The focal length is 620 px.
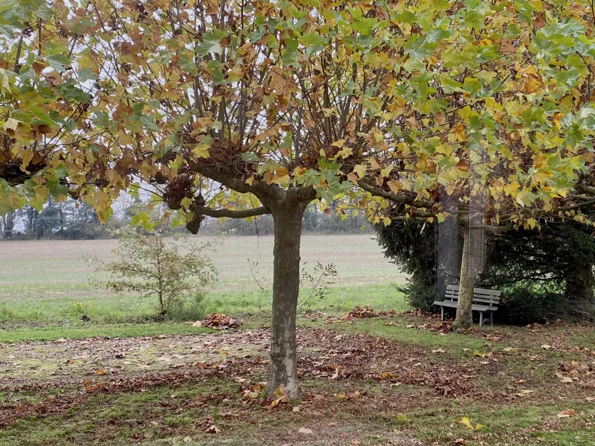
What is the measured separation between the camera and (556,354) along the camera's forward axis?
945 cm

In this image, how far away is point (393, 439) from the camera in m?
5.58

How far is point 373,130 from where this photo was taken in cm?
541

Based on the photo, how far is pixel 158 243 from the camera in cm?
1418

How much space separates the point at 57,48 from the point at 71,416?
14.3 ft

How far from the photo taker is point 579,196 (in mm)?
9147

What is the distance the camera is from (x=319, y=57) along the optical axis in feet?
18.8

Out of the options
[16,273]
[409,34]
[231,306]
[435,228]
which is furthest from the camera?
[16,273]

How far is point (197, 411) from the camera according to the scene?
6.65 meters

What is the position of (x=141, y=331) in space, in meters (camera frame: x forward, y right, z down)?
(13.16, -3.24, 2.29)

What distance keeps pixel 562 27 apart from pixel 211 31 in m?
2.59

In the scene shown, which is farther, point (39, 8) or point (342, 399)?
point (342, 399)

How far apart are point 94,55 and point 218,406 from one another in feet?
13.1

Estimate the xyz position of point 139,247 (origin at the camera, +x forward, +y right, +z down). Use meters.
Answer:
(14.13, -3.48, 0.56)

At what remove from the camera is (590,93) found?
6.54 m

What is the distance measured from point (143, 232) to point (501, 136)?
31.9 feet

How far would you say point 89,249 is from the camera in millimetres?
27973

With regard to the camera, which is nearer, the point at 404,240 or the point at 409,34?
the point at 409,34

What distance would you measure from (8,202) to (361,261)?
103 feet

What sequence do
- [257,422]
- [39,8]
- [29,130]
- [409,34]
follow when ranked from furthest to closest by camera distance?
[257,422] → [409,34] → [29,130] → [39,8]

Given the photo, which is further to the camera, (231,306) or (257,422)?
(231,306)

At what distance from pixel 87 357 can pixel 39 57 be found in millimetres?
7004

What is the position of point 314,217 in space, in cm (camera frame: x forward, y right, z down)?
(2734, 79, -20)
